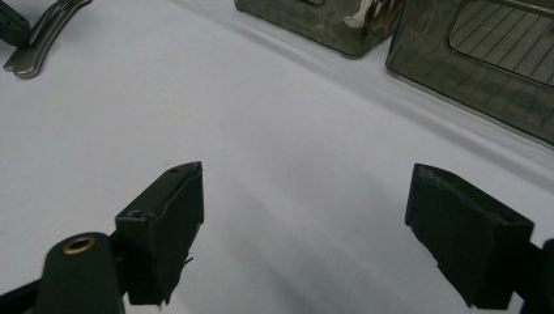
Q1. Who is nearer to the camera, the point at <329, 34> or the point at <186, 136>? Reply in plain English.
A1. Should be the point at <186, 136>.

Q2. depth from camera for the point at <122, 166>
Measure in inches. No need to be exact. Reply in plain English.
A2. About 7 inches from the camera.

Q3. what depth is the point at <363, 169> at
Measure in inches. No need to be exact. Reply in plain English.
A3. About 6 inches.

Q4. Compared with the point at <247, 144>, is the point at <457, 271> closer to the camera? Return a boolean.
A4. true

Q5. Looking at this photo, what's the depth of the point at <46, 208> (inches)? No need to be exact. Reply in plain English.
A5. That's 6 inches.

Q6. How far is the point at <122, 166> from the point at <363, 169> (inches)? No need to be exact. Reply in plain English.
A6. 6 inches or so.

